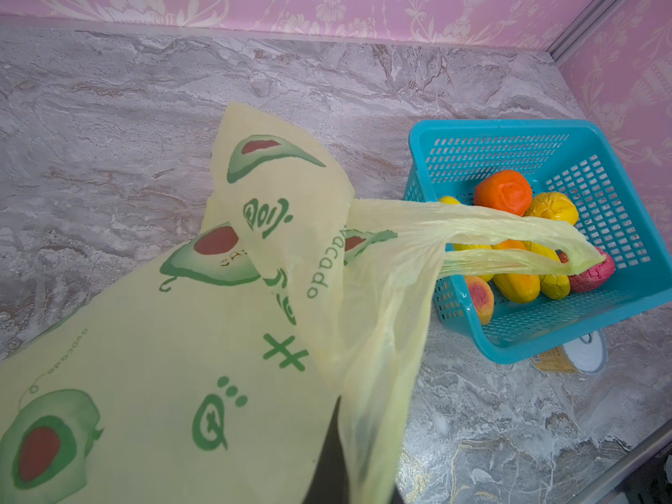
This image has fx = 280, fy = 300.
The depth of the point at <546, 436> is 356 mm.
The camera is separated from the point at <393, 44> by 520 mm.
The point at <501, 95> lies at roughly 549 mm from the camera.
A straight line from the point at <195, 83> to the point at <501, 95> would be 555 mm long.
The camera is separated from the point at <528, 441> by 349 mm.
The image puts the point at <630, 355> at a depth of 427 mm.
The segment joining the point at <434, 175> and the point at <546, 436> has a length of 359 mm.
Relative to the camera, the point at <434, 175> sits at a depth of 405 mm.
